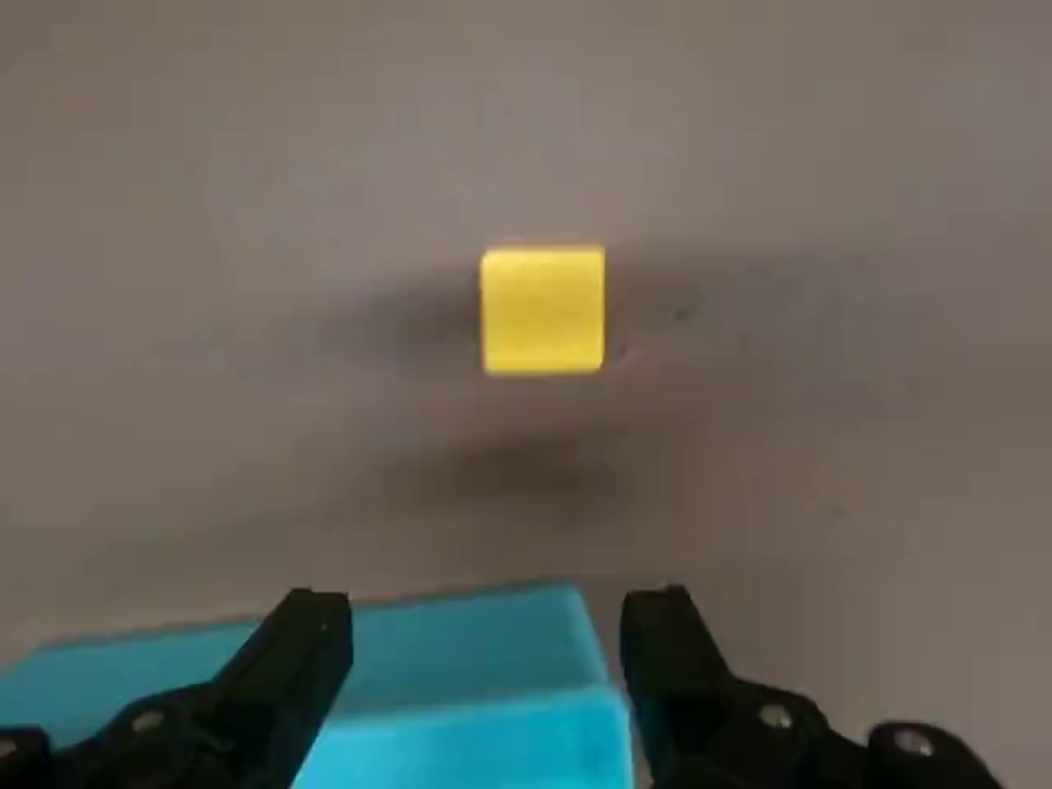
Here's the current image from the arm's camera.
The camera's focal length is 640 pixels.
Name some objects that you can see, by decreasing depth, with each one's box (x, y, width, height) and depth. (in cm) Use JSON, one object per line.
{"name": "blue box", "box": [0, 585, 633, 204], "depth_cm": 25.5}
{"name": "yellow cube", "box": [480, 247, 125, 128], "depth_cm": 25.3}

